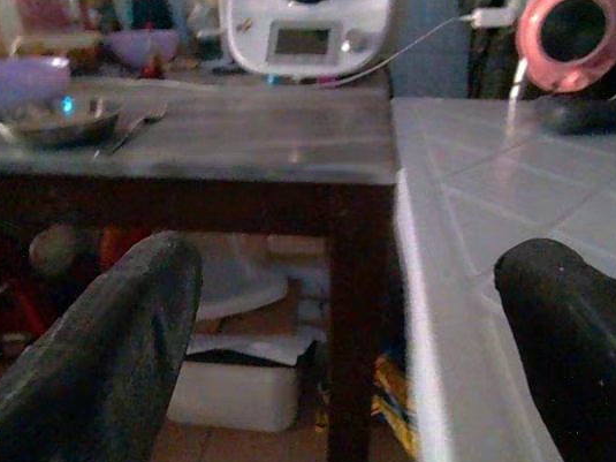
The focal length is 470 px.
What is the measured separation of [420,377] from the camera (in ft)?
0.684

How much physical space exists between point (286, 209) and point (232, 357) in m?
0.540

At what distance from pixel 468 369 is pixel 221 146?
0.366 metres

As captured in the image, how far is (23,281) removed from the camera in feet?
3.127

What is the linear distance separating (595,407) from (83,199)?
0.502 m

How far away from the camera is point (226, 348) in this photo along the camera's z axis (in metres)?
0.890

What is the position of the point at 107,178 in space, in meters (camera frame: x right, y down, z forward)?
(-0.199, -0.053, 0.465)

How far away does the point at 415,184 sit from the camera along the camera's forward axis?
0.392 meters

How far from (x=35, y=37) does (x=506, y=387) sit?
96.1 centimetres

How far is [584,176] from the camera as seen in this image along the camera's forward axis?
40.0cm

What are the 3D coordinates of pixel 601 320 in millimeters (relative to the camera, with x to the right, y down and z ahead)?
(44, 13, 69)

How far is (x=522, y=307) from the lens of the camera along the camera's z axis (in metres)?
0.090

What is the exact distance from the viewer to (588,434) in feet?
0.231

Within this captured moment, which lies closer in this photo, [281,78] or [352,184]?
[352,184]

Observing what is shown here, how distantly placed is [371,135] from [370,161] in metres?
0.090

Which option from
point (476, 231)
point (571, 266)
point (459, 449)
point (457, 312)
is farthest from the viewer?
point (476, 231)

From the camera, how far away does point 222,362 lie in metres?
0.911

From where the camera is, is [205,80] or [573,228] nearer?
[573,228]

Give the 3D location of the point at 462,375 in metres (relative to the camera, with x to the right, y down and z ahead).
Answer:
(0.065, 0.060, 0.194)

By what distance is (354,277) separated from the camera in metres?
0.507

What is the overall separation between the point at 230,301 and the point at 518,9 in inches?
27.93

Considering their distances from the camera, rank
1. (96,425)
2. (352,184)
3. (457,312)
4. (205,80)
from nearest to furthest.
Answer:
(96,425) < (457,312) < (352,184) < (205,80)

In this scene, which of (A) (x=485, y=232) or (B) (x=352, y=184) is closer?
(A) (x=485, y=232)
